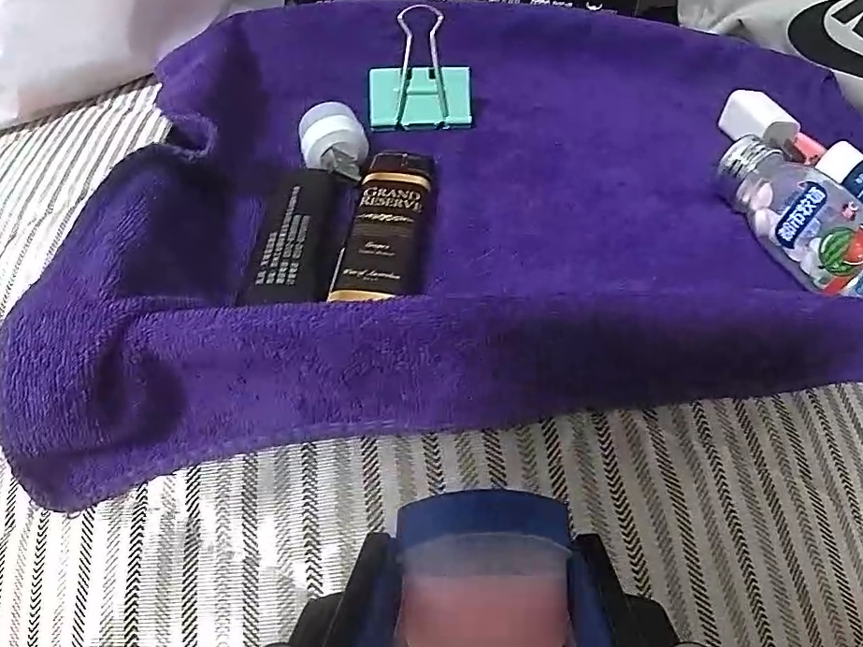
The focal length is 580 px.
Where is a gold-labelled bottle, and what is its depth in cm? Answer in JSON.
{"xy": [389, 227], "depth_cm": 16.7}
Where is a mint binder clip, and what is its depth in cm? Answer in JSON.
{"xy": [419, 96], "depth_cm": 20.8}
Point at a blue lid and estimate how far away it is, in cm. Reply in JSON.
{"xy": [483, 515], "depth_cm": 11.0}
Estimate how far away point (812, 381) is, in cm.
16.6
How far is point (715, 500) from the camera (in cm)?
14.7
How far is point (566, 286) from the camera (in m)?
0.175
